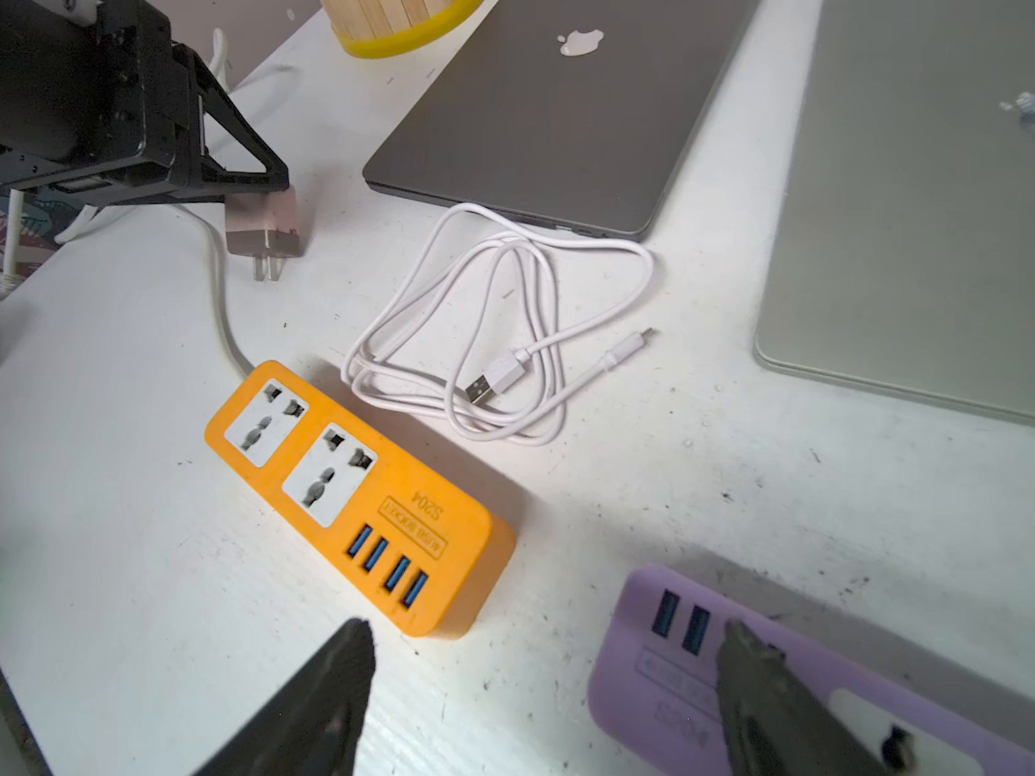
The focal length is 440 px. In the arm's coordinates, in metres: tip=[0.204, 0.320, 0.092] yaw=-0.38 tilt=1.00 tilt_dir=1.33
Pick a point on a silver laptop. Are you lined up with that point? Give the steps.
Silver laptop: at (963, 238)
Spot straight below the gripper: (585, 652)
Offset right in the image ≈ 0.175 m
Offset up in the image ≈ 0.149 m
Image right, in the arm's axes = (cos(yaw), sin(yaw)) = (cos(-0.38), sin(-0.38)) = (0.929, -0.371)
Image up, in the arm's axes = (-sin(yaw), cos(yaw)) = (0.371, 0.929)
Move = offset right × image right + offset up × image up = 0.175 × (0.929, -0.371) + 0.149 × (0.371, 0.929) = (0.218, 0.073) m
Target = tip + move = (0.204, 0.320) + (0.218, 0.073) = (0.422, 0.393) m
Length of the move = √(0.218² + 0.073²) = 0.230 m
Lined up (within 0.02 m)? 0.230 ≥ 0.02, so no
